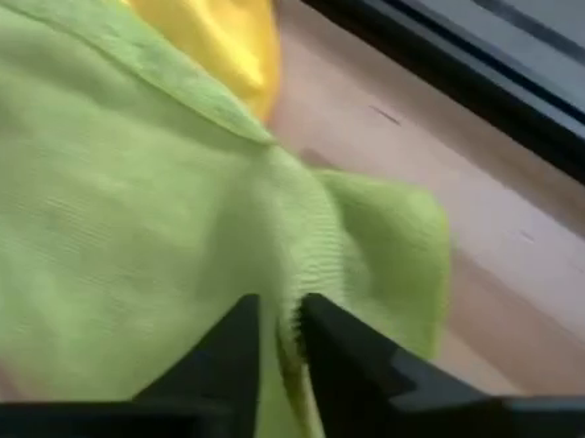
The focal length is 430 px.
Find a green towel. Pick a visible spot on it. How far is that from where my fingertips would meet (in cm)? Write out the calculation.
Where the fingertips would meet: pixel (286, 313), depth ≈ 10.9 cm
Green towel: pixel (60, 190), depth ≈ 16.8 cm
Forward = object depth - fingertip depth = 16.8 - 10.9 = 5.9 cm
Right of the fingertips ≈ -8.3 cm
Down from the fingertips ≈ -3.8 cm
Straight-line distance = √(forward² + right² + down²) = √(5.9² + (-8.3)² + (-3.8)²) = 10.9 cm
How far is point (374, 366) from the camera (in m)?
0.07
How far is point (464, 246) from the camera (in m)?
0.18
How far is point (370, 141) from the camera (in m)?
0.20
